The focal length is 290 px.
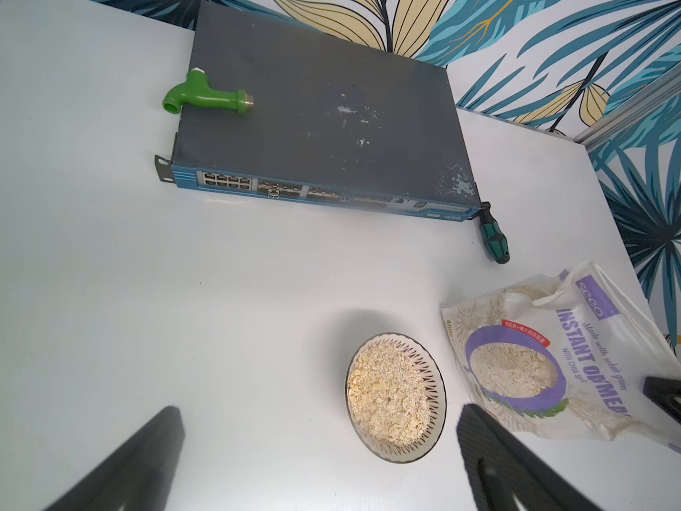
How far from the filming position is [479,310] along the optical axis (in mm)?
360

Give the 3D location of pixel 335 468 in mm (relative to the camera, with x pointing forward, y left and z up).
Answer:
(307, 7, -214)

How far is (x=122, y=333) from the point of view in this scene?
0.279 metres

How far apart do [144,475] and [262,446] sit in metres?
0.256

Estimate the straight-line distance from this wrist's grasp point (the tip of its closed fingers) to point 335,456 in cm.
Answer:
26.6

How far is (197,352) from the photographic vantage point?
0.298 metres

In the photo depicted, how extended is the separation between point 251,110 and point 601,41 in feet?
2.099

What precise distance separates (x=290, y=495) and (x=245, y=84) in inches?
18.46

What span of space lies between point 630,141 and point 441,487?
792 mm

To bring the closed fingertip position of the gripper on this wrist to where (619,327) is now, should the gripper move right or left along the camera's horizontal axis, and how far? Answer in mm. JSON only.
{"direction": "right", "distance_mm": 234}

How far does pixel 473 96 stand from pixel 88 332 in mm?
753

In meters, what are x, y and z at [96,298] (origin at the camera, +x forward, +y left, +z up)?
(0.281, 0.257, -0.043)

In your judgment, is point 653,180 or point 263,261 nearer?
point 263,261

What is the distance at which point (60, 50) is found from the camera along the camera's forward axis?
0.359 m

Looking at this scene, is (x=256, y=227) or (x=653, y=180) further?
(x=653, y=180)

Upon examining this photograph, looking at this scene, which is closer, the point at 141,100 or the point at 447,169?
the point at 141,100

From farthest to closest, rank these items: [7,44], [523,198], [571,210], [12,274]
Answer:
[571,210] > [523,198] > [7,44] > [12,274]

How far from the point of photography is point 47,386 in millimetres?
245

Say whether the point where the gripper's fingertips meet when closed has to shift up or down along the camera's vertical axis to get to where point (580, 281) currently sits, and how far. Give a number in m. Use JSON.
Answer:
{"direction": "up", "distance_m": 0.029}

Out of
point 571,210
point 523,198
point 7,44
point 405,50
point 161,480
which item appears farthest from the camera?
point 571,210

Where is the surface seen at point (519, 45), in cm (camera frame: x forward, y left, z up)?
(54.4, -32.3, 35.7)

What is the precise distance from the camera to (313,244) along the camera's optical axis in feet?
1.280

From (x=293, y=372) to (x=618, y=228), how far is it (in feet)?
2.578

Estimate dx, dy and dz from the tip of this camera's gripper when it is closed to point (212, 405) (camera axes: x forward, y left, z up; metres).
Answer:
(0.191, 0.126, -0.095)

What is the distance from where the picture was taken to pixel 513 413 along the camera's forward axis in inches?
13.15

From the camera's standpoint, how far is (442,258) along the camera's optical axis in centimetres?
45.8

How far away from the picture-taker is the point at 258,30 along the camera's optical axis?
432 millimetres
